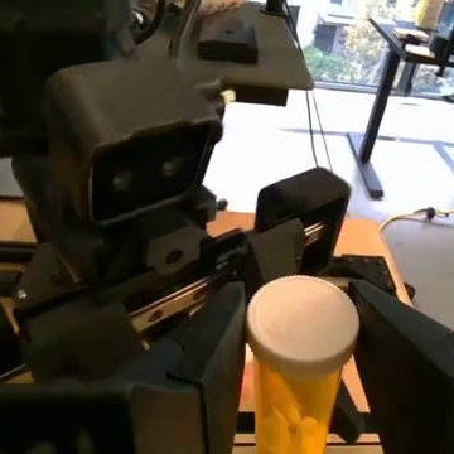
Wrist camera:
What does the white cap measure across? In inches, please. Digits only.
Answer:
1.0
